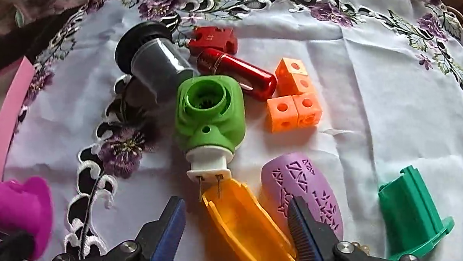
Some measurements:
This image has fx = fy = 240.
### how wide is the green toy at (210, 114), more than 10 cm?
no

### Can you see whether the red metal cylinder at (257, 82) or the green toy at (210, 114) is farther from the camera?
the red metal cylinder

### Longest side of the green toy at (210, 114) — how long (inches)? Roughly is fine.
3 in

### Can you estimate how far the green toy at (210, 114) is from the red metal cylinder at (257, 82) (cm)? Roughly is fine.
6 cm

